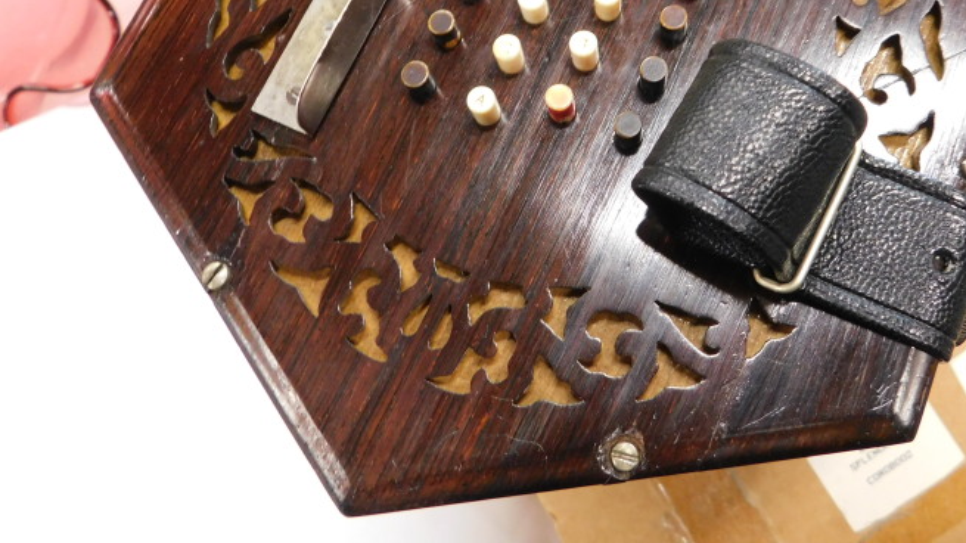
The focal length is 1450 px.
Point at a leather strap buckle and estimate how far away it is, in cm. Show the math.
Pixel: (816, 233)
Endpoints: (776, 292), (860, 142)
Size in the image = sqrt((860 - 776)^2 + (292 - 142)^2) = 172 px
True size ≈ 3.1 cm
Distance from the camera = focal length * true size / size in the image = 1450 * 3.1 / 172 = 26.1 cm
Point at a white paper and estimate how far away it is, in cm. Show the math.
Pixel: (888, 472)
Endpoints: (831, 496), (956, 443)
Size in the image = sqrt((956 - 831)^2 + (496 - 443)^2) = 136 px
True size ≈ 3.2 cm
Distance from the camera = focal length * true size / size in the image = 1450 * 3.2 / 136 = 34.1 cm
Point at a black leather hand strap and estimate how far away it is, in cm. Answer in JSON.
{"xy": [786, 188], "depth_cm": 25.0}
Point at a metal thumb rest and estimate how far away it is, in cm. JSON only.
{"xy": [331, 28], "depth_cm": 28.4}
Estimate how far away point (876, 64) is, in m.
0.28
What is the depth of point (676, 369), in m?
0.27
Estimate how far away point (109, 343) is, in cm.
34.0
